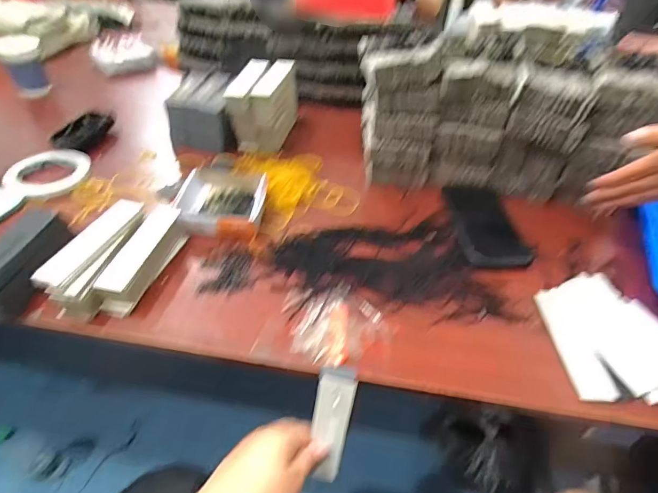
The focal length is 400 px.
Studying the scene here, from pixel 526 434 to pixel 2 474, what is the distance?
122.5 cm

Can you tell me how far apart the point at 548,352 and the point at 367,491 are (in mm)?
789

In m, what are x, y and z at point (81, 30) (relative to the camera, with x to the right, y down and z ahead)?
(-0.640, -0.559, 1.040)

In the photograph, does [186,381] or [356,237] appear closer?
[356,237]

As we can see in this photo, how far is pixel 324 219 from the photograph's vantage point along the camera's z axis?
0.558 m

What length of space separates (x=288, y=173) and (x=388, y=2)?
54.6 centimetres

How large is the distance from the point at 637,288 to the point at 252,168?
1.770ft

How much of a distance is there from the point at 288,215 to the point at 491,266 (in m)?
0.271

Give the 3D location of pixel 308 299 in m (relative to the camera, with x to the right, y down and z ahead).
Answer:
(-0.023, 0.059, 0.448)

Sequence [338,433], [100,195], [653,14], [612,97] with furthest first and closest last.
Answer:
[653,14]
[100,195]
[612,97]
[338,433]

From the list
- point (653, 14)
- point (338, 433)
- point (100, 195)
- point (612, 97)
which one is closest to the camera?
point (338, 433)

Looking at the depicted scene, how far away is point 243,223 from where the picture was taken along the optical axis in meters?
0.505

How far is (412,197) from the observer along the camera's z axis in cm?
60.5

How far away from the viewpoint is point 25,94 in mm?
796

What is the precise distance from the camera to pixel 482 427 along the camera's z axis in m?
0.975

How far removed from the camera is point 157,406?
1.056 meters

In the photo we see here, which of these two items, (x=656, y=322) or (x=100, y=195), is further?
(x=100, y=195)

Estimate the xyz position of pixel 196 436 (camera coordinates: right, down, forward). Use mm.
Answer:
(-351, 504, 1066)

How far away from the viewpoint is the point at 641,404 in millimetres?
372

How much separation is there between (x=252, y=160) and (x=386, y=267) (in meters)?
0.306

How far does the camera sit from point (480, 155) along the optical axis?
587 millimetres

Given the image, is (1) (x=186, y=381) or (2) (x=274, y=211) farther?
(1) (x=186, y=381)

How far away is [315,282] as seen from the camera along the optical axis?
0.465 metres
